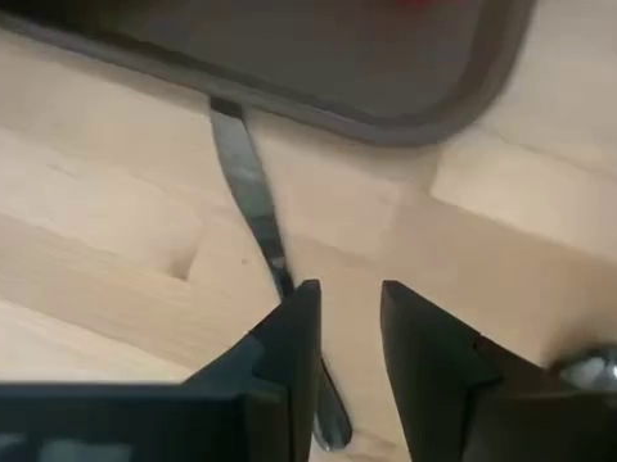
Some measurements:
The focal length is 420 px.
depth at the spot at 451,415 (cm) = 6.4
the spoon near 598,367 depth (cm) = 22.4
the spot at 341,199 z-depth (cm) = 24.2
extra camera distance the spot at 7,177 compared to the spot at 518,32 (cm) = 3.4
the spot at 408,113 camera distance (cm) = 23.6
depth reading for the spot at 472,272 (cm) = 23.7
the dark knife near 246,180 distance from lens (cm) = 24.4
